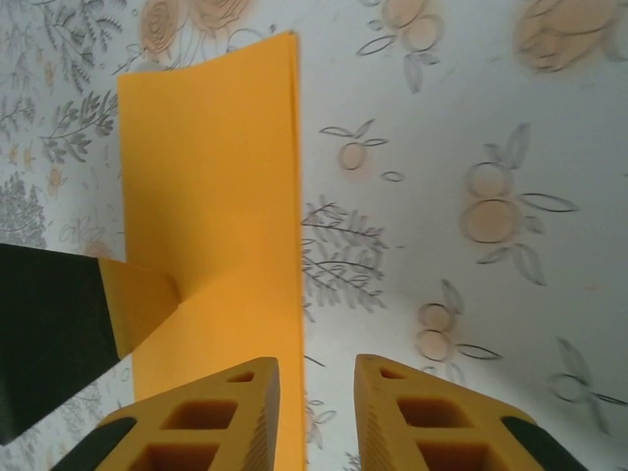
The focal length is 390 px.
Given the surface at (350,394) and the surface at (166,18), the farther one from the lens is the surface at (166,18).
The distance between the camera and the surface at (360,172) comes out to 11 centimeters.
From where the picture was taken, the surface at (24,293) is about 12 centimeters away.
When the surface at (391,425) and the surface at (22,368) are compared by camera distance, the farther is the surface at (22,368).
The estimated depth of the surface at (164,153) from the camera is 17 centimeters.
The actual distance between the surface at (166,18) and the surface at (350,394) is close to 17 centimeters.
